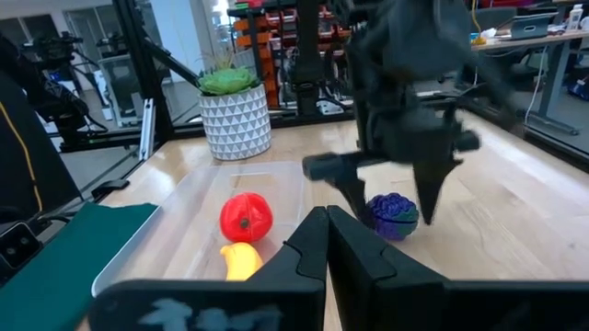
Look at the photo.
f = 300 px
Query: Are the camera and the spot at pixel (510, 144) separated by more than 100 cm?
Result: No
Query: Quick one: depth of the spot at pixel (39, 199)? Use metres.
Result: Approximately 2.124 m
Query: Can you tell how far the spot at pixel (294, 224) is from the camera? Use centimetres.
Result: Approximately 37.4 cm
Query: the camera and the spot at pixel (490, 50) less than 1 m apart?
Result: No
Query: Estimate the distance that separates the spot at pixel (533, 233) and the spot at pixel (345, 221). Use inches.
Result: Approximately 12.7 in
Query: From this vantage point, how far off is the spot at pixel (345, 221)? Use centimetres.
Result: Approximately 8.9 cm
